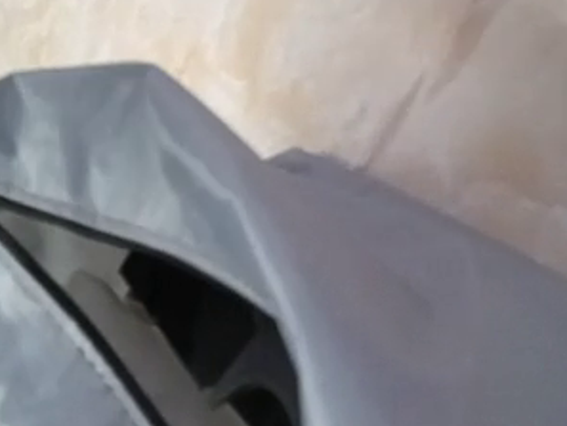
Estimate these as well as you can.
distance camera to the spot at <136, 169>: 18.6 cm
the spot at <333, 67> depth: 28.0 cm
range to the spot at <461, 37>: 24.9 cm
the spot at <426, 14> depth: 26.0 cm
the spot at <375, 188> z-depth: 25.6 cm
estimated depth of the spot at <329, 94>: 27.9 cm
